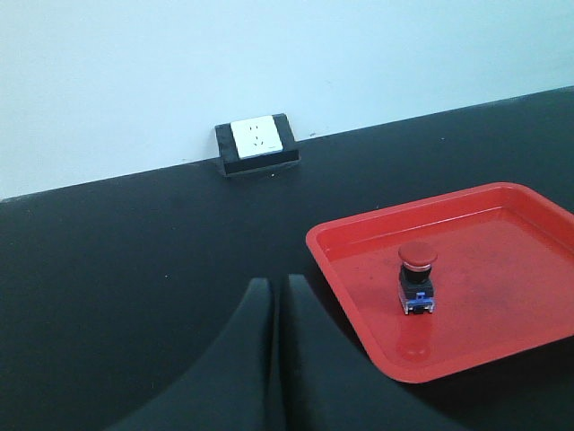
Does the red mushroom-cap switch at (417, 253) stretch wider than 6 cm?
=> Nope.
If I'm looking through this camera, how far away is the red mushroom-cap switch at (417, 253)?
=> 45.5 cm.
